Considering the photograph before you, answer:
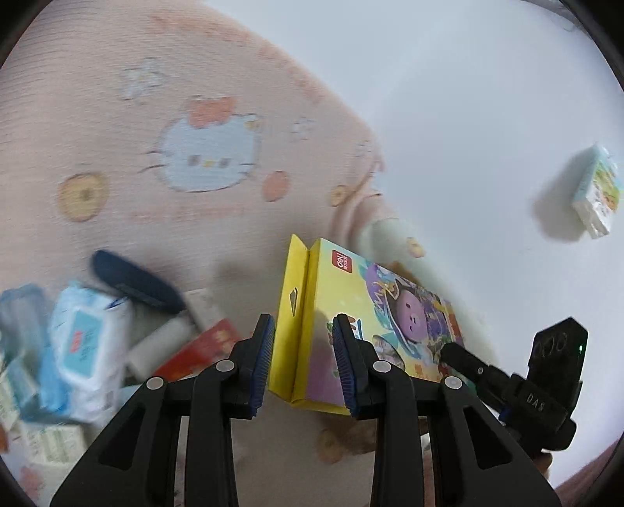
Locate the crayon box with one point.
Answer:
(355,322)

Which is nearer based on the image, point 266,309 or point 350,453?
point 350,453

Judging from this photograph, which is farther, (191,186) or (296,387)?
(191,186)

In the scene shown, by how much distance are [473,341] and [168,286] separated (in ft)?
2.013

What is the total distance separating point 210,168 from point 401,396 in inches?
11.97

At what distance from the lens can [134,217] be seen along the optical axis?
8.46 inches

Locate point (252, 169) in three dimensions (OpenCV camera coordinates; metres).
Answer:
(-0.085, -0.136, 0.334)

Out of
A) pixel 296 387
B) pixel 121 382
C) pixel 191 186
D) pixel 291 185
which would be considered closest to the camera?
pixel 296 387

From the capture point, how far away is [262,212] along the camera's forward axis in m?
0.410

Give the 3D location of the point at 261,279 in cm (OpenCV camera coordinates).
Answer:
(-9.5, 3.7, 46.6)

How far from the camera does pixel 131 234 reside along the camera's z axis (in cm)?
22.1

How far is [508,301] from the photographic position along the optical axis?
0.474 m

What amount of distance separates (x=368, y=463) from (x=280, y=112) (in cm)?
57.3

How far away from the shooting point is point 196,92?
0.185m

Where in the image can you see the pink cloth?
[117,137]

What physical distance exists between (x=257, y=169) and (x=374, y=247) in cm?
31.9

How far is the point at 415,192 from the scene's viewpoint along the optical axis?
1.899ft

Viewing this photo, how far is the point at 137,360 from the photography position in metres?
0.200

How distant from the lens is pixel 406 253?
521 millimetres
